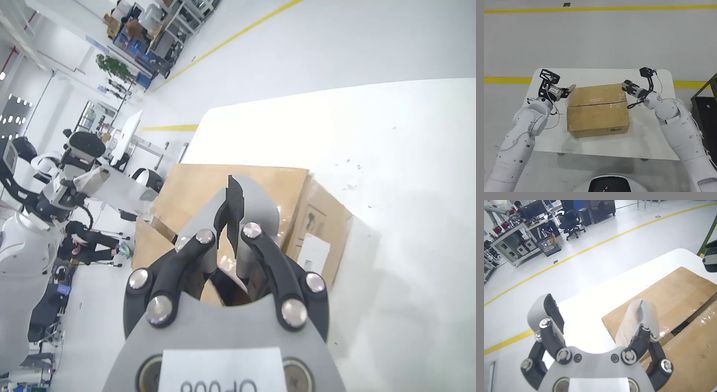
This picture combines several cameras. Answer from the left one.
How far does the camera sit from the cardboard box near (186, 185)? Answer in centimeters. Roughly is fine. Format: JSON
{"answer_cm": 30}

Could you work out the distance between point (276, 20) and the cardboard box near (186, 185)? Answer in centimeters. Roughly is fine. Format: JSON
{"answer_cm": 244}

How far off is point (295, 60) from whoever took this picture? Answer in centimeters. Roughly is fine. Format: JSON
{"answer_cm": 139}

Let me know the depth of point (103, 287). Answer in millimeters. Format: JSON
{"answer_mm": 2446}

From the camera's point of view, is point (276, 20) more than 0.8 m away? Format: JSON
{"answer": true}

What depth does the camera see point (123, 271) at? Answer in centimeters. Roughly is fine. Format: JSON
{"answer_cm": 216}

